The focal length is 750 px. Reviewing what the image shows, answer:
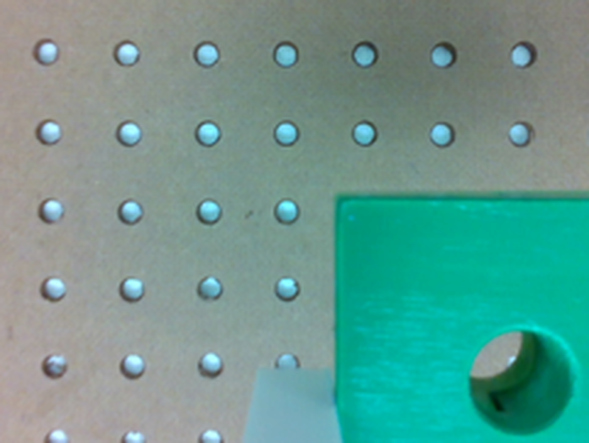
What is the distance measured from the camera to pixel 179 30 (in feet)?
0.76

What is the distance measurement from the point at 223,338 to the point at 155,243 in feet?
0.12

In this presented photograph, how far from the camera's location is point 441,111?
0.23 metres

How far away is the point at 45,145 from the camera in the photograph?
23.8 cm

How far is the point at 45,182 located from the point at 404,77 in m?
0.12

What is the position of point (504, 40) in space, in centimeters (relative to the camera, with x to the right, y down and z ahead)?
(6.5, -5.6, 23.1)

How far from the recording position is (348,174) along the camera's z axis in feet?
0.77

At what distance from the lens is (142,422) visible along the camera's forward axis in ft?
0.80

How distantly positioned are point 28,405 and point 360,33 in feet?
0.52

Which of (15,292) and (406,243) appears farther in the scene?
(15,292)

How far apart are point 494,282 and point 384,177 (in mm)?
184

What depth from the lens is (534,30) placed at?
23.0 centimetres

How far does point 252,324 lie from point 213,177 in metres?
0.05

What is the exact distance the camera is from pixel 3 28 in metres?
0.23

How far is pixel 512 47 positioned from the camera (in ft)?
0.76

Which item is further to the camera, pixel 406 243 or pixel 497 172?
pixel 497 172

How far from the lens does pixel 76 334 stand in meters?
0.24

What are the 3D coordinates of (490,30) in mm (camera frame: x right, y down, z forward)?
(61, -59, 231)

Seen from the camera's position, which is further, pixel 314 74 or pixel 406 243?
pixel 314 74

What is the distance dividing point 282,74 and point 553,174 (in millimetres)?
91

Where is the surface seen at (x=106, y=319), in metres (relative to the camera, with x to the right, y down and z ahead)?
(-0.060, 0.031, 0.242)
